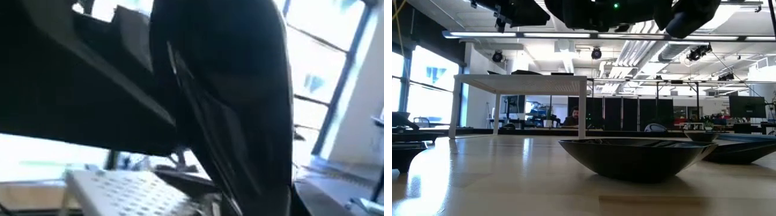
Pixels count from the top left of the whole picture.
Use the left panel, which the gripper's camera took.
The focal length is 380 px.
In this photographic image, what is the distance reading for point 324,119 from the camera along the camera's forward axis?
490.9 cm

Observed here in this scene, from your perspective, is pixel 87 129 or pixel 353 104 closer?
pixel 87 129

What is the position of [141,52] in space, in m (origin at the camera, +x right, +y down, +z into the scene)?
(-0.022, -0.025, 0.176)

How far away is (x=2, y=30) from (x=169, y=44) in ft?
0.18

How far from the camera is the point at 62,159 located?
283.7cm

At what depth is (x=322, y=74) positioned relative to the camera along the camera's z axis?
185.36 inches

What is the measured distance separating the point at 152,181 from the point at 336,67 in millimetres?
4803

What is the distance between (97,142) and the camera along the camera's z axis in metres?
0.14

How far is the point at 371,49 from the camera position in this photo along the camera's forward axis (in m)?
4.63

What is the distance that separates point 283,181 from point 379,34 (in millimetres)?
5219

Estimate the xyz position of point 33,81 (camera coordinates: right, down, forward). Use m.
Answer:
(-0.053, -0.009, 0.138)

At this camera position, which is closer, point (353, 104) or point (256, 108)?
point (256, 108)

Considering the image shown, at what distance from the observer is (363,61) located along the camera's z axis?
465.3cm

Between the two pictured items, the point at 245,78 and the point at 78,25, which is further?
the point at 78,25

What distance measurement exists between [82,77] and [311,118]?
16.420 feet

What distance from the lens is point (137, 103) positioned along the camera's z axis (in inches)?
5.24

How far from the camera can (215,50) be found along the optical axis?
0.385 ft
